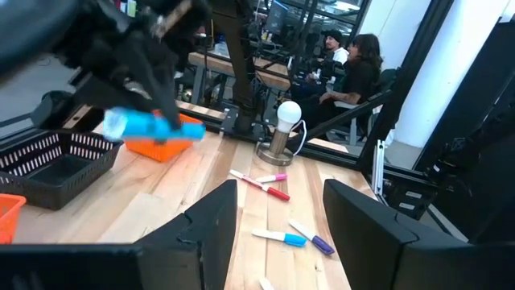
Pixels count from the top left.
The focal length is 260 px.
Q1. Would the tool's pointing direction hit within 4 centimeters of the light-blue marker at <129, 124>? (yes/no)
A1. No.

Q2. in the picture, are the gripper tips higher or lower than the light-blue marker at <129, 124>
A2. Lower.

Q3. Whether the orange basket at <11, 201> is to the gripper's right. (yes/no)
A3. No.

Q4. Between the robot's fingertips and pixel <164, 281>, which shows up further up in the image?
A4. The robot's fingertips.

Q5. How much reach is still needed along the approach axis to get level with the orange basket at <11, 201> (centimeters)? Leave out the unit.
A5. 15

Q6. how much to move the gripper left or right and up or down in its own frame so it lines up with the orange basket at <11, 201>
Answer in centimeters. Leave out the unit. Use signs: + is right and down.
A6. [-28, 10]

